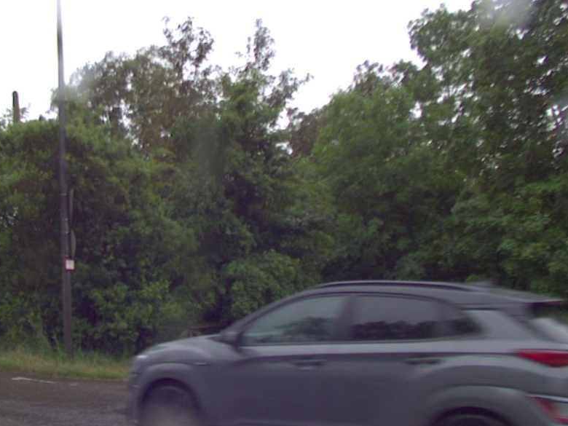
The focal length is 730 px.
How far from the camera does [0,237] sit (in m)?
13.9

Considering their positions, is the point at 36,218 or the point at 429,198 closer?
the point at 36,218

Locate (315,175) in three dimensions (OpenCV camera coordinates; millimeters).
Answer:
(1034, -1275, 26772)

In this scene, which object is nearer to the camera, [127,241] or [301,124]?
[127,241]

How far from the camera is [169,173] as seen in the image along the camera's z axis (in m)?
19.8

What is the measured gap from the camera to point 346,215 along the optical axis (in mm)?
25484

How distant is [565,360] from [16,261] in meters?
12.2

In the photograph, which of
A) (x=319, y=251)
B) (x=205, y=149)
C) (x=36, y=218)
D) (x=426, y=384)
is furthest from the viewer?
(x=319, y=251)

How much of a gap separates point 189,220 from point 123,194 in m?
2.37

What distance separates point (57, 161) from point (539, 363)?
1105cm

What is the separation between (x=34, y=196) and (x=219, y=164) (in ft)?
19.5

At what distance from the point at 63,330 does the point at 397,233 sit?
14547 mm

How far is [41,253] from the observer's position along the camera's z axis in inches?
569

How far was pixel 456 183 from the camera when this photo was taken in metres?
27.6

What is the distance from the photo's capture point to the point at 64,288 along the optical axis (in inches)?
544

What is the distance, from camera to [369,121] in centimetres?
2869

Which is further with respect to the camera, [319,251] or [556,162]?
[556,162]

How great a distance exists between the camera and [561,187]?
22.6 meters

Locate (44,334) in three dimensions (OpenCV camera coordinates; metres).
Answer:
(-4.83, 2.37, 14.03)

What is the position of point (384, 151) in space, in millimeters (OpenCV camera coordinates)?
(3424, -2117, 27553)

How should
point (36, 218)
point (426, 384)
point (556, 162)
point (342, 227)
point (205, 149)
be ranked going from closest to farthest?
point (426, 384) < point (36, 218) < point (205, 149) < point (556, 162) < point (342, 227)

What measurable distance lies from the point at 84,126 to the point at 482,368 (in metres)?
11.0

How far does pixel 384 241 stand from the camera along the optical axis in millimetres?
27513
